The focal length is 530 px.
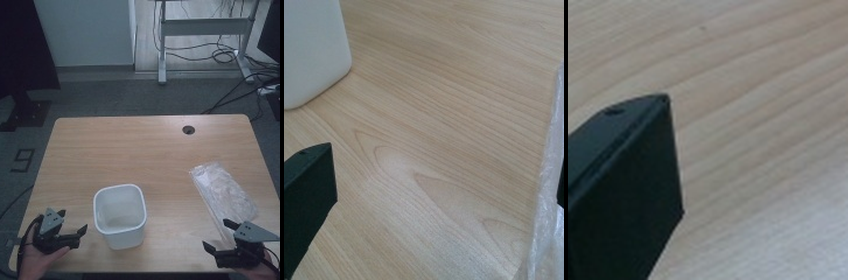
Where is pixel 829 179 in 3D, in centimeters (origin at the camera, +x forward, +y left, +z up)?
(16.6, -3.9, -1.3)

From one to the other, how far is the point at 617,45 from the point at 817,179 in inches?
3.96

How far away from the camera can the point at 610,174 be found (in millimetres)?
86

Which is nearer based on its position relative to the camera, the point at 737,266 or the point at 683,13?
the point at 737,266

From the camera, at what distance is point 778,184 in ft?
0.559

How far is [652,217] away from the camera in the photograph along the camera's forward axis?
0.326 ft

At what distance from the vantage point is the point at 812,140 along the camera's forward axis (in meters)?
0.176

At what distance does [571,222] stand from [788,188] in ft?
0.334

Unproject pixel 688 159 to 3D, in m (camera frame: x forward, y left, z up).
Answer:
(0.184, 0.005, -0.007)

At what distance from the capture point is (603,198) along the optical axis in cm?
8.4

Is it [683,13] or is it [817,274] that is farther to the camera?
[683,13]

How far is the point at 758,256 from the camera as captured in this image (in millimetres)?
158

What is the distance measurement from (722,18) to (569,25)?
62 mm

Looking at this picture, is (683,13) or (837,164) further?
(683,13)

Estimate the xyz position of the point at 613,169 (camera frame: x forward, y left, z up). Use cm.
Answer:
(8.6, 1.3, -0.4)

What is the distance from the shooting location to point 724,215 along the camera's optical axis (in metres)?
0.169

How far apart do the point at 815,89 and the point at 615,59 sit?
0.079 m

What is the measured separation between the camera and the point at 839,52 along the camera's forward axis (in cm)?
19.5

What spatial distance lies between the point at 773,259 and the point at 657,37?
10.6 centimetres

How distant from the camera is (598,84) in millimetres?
213
